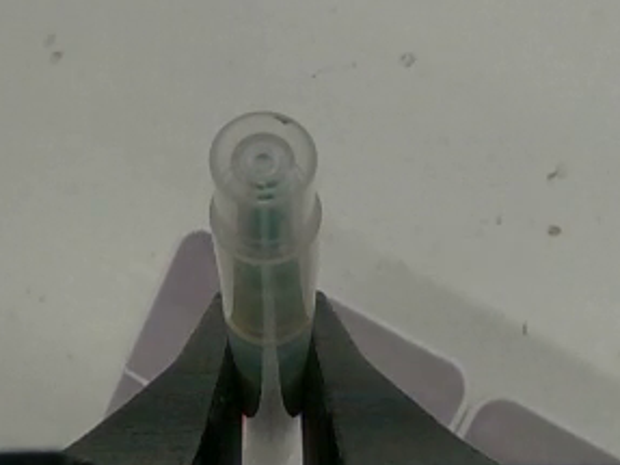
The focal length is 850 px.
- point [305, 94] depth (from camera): 41.4 cm
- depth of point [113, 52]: 43.0 cm
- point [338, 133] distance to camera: 40.7 cm
